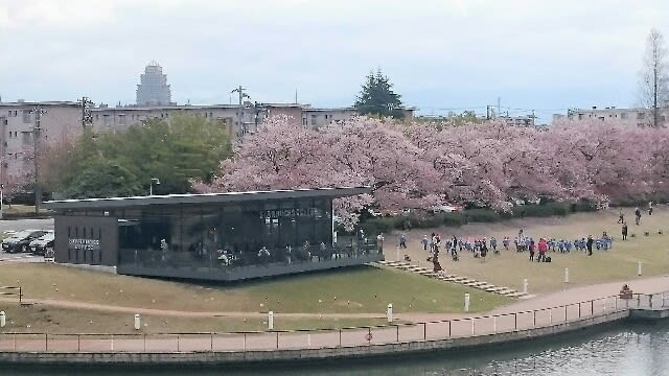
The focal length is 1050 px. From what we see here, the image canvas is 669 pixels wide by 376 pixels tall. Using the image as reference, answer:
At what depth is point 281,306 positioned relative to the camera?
4891cm

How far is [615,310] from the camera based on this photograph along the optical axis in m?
54.5

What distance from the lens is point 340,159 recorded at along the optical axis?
251ft

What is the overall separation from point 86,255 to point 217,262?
24.6 ft

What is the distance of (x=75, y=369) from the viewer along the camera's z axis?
41.9 metres

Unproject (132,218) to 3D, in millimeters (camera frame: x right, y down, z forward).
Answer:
(-10047, 1532, 52125)

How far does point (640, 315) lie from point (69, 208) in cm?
2994

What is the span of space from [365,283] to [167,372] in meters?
15.6

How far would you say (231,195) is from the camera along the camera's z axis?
5078 centimetres

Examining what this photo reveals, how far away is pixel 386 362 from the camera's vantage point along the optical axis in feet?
145

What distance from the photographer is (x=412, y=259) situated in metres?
65.5

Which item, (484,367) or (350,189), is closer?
(484,367)

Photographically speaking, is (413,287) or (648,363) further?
(413,287)

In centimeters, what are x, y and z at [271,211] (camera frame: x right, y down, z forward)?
(-330, 123, 5478)

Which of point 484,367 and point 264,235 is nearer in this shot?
point 484,367

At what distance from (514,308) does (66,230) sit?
2336 centimetres

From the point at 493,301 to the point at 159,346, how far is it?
2034 cm

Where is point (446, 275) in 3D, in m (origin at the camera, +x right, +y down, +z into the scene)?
(6.49, 5.04, 60.59)

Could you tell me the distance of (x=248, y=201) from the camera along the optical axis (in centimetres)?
5256

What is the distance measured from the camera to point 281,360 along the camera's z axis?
140ft

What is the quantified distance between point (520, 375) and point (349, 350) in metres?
7.08
